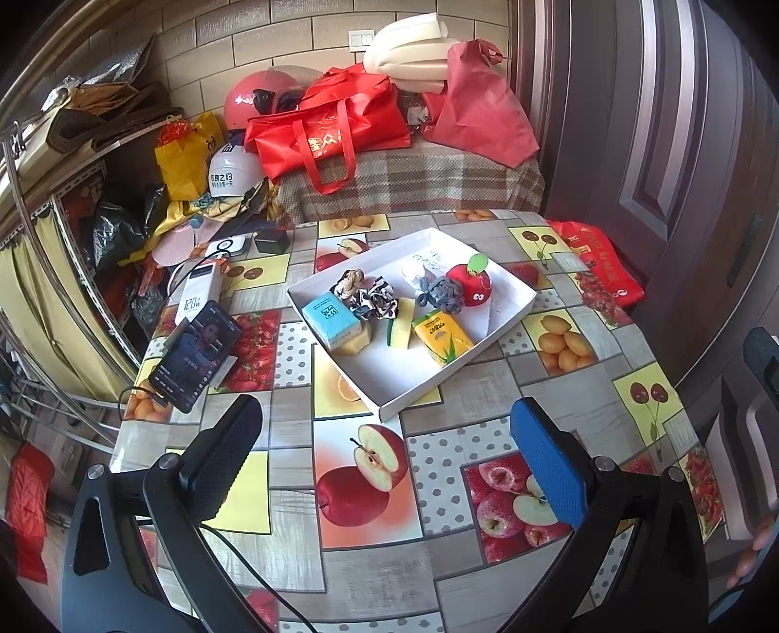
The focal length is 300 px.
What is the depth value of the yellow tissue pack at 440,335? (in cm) Roughly 37.7 centimetres
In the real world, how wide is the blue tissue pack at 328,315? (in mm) Roughly 56 millimetres
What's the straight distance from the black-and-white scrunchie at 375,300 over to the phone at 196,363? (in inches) Roughly 10.5 inches
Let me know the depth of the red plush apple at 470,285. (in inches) Roughly 16.0 inches
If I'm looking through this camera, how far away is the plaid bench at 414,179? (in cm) Roughly 73.0 centimetres
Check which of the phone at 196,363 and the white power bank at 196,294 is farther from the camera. The white power bank
